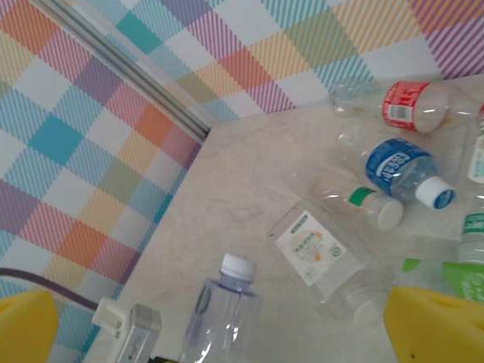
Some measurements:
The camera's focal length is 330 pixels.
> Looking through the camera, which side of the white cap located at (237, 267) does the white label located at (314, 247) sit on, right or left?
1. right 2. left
1.
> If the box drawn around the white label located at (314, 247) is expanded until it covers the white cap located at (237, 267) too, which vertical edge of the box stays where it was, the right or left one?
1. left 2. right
2.
